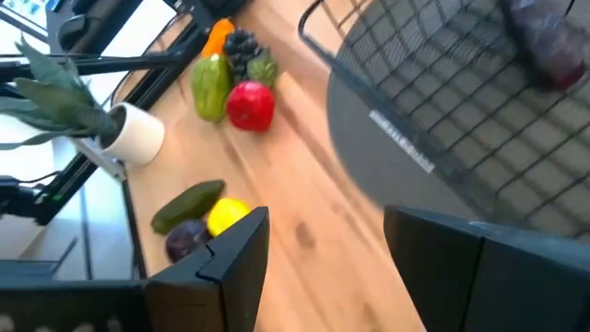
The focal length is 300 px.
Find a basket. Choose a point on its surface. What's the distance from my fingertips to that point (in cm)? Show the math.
Where the fingertips would meet: at (328, 217), depth ≈ 10.9 cm
Basket: at (492, 133), depth ≈ 27.6 cm
Forward = object depth - fingertip depth = 27.6 - 10.9 = 16.7 cm
Right of the fingertips ≈ 17.0 cm
Down from the fingertips ≈ -5.0 cm
Straight-line distance = sqrt(forward^2 + right^2 + down^2) = sqrt(16.7^2 + 17.0^2 + (-5.0)^2) = 24.3 cm
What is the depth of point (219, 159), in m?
0.453
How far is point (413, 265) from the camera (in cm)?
8.5
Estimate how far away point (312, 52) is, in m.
0.426
